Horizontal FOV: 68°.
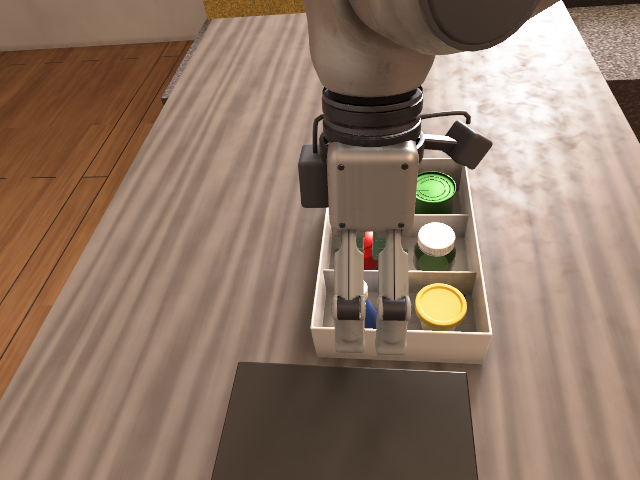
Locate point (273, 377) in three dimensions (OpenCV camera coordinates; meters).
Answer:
(-0.037, 0.111, 0.381)

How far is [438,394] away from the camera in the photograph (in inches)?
14.08

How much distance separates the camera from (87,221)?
197.6cm

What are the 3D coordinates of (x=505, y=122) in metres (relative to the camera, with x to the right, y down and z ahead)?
(0.338, -0.214, 0.862)

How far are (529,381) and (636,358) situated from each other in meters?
0.128

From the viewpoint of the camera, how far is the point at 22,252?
1895 millimetres

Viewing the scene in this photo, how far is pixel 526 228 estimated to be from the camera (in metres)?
0.693

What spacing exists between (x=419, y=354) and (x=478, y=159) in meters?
0.297

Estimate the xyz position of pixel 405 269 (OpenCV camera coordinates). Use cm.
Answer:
(5.7, 2.0, 31.8)

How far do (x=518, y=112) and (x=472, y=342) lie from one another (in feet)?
1.752

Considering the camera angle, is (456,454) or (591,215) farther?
(591,215)

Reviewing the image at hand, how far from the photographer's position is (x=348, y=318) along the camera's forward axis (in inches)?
12.39

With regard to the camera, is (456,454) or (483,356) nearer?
(456,454)

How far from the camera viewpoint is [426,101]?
93.2cm

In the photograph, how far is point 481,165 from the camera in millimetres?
793

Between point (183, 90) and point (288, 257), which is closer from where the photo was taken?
point (288, 257)

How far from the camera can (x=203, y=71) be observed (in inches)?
43.69

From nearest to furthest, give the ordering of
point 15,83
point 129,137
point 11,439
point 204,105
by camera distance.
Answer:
point 11,439, point 204,105, point 129,137, point 15,83

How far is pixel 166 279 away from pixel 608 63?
1.504m

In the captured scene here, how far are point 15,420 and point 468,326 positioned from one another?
1.876 feet

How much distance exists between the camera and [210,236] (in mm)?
752

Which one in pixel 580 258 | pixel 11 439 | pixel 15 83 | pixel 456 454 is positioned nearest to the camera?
pixel 456 454

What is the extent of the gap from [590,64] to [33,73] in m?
3.127
